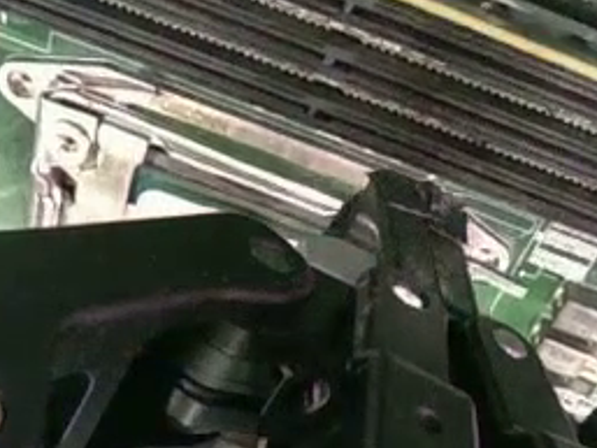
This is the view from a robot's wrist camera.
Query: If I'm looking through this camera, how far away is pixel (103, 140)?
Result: Approx. 6.8 in.
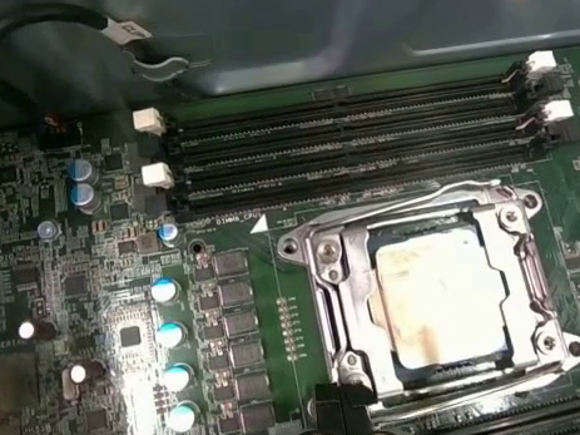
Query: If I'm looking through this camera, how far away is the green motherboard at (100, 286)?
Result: Approx. 6.8 in.
